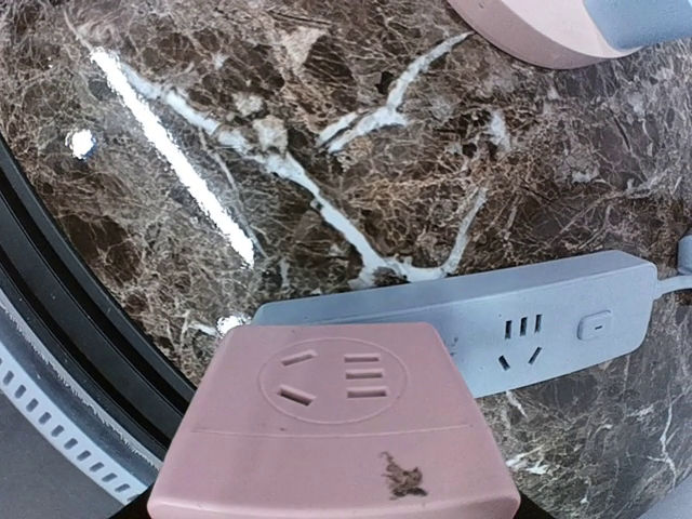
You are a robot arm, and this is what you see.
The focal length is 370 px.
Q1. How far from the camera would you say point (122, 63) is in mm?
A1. 112 mm

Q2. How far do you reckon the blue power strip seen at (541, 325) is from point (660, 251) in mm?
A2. 103 mm

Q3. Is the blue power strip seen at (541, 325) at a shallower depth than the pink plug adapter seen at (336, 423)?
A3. Nope

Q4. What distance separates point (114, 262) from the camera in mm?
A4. 136 mm

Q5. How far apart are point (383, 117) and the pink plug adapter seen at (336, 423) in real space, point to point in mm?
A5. 102 mm

